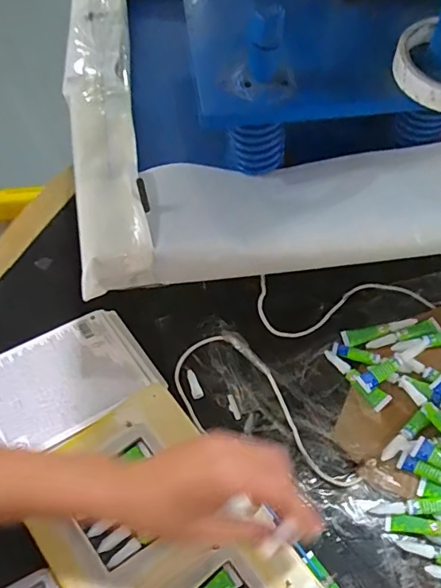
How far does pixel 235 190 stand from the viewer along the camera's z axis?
1.385ft

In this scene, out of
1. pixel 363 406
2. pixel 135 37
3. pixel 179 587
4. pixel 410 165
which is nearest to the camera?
pixel 179 587

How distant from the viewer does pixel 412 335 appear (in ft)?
1.70

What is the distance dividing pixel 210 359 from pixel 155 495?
23.7cm

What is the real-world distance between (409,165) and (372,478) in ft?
0.93

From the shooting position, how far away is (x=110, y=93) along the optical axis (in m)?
0.49

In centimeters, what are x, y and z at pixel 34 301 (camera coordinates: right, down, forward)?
(-20.6, 1.0, 55.1)

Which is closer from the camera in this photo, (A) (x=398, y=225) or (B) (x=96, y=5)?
(A) (x=398, y=225)

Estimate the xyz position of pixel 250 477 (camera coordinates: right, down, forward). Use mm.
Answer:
(18, 113, 289)

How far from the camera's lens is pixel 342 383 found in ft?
1.65

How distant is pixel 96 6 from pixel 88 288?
1.089 feet

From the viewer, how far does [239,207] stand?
0.41 meters

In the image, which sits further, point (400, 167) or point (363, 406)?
point (363, 406)

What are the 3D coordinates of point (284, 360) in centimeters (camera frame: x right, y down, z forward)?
(6.9, 7.3, 51.9)

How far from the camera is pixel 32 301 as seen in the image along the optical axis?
0.55 metres

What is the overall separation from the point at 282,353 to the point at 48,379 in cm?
24.2

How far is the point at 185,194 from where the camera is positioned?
0.42 meters

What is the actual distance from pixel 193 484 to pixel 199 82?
300mm

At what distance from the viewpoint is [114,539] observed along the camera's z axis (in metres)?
0.40

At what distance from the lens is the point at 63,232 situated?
616 mm

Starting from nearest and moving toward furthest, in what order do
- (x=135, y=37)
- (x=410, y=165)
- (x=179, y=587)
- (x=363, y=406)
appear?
(x=179, y=587), (x=410, y=165), (x=363, y=406), (x=135, y=37)

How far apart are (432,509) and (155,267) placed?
33.0 centimetres

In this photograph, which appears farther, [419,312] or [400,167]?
[419,312]
